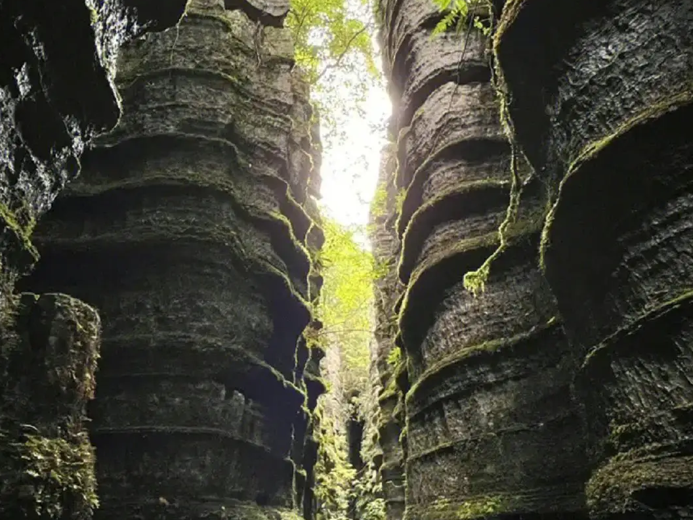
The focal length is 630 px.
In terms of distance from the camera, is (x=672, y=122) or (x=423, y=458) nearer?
(x=672, y=122)

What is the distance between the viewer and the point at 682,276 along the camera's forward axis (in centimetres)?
268

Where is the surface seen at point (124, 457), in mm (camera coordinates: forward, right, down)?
(4126, -1520, 1348)

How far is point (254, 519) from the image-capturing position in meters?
4.32

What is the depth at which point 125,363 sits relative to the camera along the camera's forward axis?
14.5 feet

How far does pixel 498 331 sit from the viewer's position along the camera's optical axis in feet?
16.3

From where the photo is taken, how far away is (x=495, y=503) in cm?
435

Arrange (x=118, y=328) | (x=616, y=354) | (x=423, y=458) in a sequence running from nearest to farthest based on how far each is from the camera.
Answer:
1. (x=616, y=354)
2. (x=118, y=328)
3. (x=423, y=458)

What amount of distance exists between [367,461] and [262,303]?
8.00 m

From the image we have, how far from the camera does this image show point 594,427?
3168mm

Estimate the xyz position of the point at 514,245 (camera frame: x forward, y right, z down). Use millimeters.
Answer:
(5058, 1322, -100)

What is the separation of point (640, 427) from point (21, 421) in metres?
2.57

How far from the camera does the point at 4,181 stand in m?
2.63

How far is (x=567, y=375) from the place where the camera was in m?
4.30

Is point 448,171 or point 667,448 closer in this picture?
point 667,448

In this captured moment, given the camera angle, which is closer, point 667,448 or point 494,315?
point 667,448

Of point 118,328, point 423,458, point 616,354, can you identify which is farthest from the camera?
point 423,458

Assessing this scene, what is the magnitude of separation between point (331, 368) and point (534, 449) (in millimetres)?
14430

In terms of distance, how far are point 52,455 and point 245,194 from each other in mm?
3444

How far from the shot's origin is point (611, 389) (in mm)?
2941

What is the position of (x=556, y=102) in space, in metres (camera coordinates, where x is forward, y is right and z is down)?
(3.48, 1.12, -0.83)

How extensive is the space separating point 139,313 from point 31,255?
192 centimetres

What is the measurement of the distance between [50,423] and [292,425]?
323 cm
